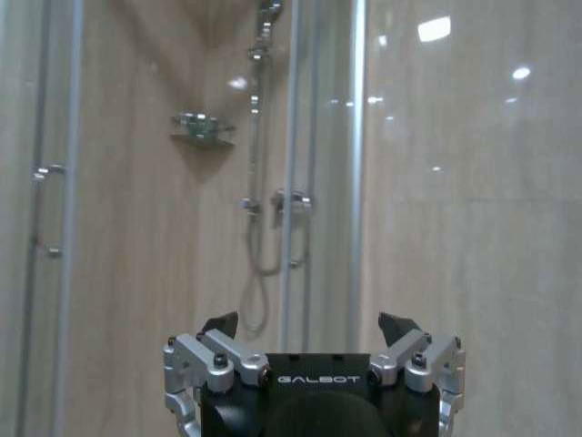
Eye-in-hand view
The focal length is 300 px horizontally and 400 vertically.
Q1. Need depth of pixel (x=133, y=152) from the camera.
A1. 127.1 cm

Q2. Distance from camera: which is greater, pixel (x=237, y=233) or pixel (x=562, y=361)?
A2. Pixel (x=237, y=233)

Q3. For this image, is the camera closer to pixel (x=186, y=238) or not, when compared with pixel (x=484, y=268)? (Y/N)
A3. N

Q4. Estimate the camera's range to pixel (x=336, y=315).
A4. 118.3 cm

Q5. Is the gap between the camera and pixel (x=395, y=78) smaller than 62 cm? (Y/N)
A5. N

Q6. How far would I have to move to get from pixel (x=133, y=152) to pixel (x=336, y=315) in a straight line?
A6. 100.4 cm

Q7. Estimate the distance that separates pixel (x=186, y=238) and pixel (x=237, y=233).
A7. 27.7 cm

